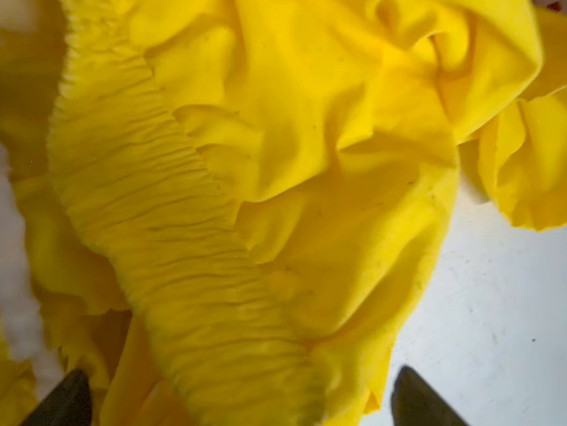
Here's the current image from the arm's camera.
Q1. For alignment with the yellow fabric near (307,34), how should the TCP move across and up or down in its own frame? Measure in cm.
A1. Right by 2.8 cm, up by 6.4 cm.

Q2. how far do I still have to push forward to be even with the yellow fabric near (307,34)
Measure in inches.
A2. Approx. 3.6 in.

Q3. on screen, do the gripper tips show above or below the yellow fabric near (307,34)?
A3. Below.

